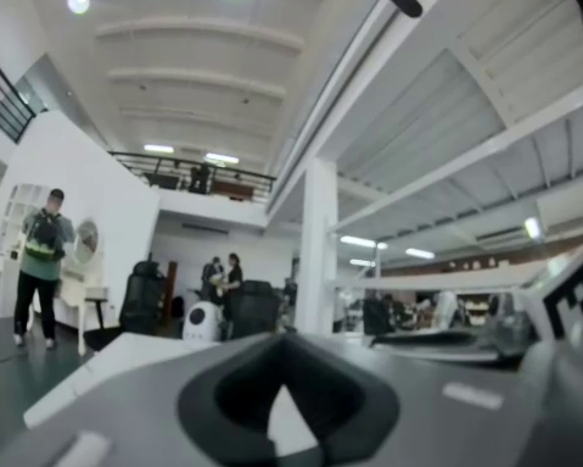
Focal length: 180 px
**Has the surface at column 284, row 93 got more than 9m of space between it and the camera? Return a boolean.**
False

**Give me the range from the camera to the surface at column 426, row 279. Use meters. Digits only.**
0.65

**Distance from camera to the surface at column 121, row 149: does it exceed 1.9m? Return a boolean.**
True

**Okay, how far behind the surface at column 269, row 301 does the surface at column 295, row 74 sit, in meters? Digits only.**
1.81

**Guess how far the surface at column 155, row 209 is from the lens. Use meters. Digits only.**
1.94

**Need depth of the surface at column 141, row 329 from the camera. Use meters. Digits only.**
1.14

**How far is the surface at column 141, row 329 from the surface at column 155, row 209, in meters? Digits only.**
1.44

